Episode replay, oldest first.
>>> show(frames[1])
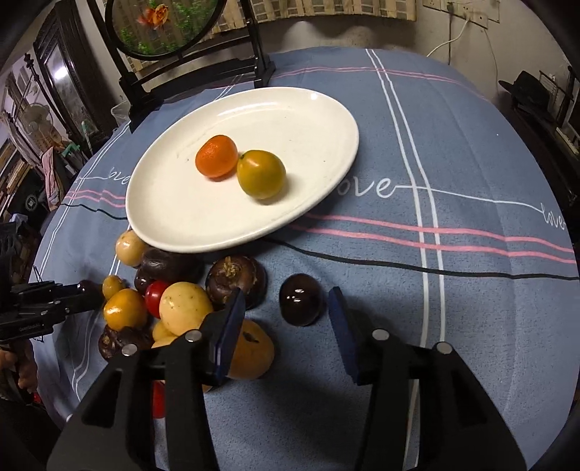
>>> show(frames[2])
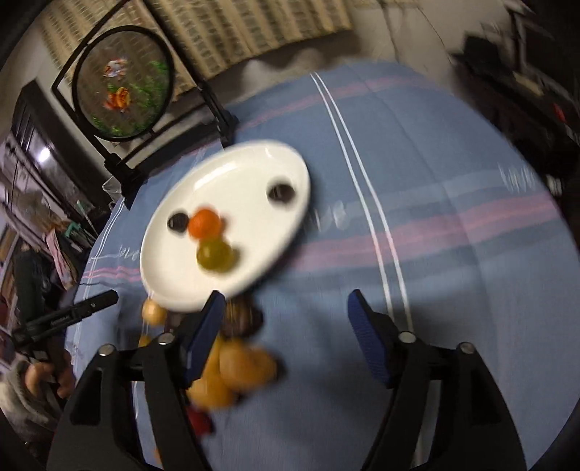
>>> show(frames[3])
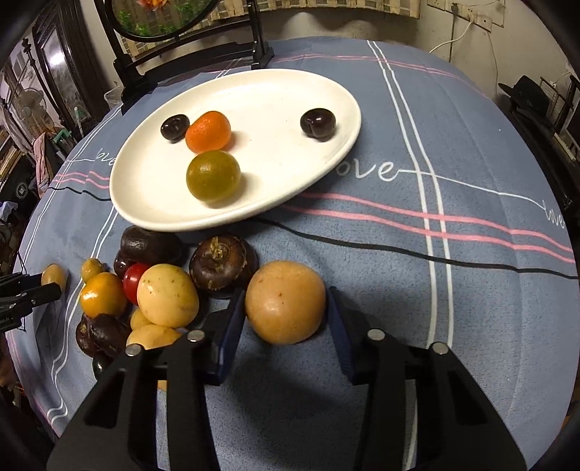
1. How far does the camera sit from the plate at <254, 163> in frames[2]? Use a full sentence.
The photo places the plate at <254, 163> in frames[2] at a depth of 316 mm.
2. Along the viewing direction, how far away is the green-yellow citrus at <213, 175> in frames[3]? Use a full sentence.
Measured from the camera, the green-yellow citrus at <213, 175> in frames[3] is 137 mm away.
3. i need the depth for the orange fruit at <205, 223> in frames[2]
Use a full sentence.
The distance between the lens and the orange fruit at <205, 223> in frames[2] is 249 mm.
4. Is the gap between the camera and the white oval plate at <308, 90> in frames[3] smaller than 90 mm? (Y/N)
N
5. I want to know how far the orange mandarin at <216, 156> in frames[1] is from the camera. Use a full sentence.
Relative to the camera, the orange mandarin at <216, 156> in frames[1] sits at a depth of 192 mm.
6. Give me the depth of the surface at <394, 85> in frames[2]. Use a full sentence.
Measured from the camera, the surface at <394, 85> in frames[2] is 310 mm away.
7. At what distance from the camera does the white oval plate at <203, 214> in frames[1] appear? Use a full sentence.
As far as I can tell, the white oval plate at <203, 214> in frames[1] is 196 mm from the camera.
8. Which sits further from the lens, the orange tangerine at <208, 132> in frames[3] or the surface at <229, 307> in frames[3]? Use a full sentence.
Between the surface at <229, 307> in frames[3] and the orange tangerine at <208, 132> in frames[3], the one lying at greater depth is the orange tangerine at <208, 132> in frames[3].
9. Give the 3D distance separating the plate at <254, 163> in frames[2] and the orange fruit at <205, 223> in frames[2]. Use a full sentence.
The actual distance between the plate at <254, 163> in frames[2] and the orange fruit at <205, 223> in frames[2] is close to 124 mm.
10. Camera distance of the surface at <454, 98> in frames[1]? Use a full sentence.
From where the picture was taken, the surface at <454, 98> in frames[1] is about 220 mm away.
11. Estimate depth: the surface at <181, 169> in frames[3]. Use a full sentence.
The camera sees the surface at <181, 169> in frames[3] at a depth of 194 mm.
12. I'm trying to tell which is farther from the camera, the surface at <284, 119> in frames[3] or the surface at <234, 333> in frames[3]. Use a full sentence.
Looking at the surface at <284, 119> in frames[3] and the surface at <234, 333> in frames[3], the one further back is the surface at <284, 119> in frames[3].
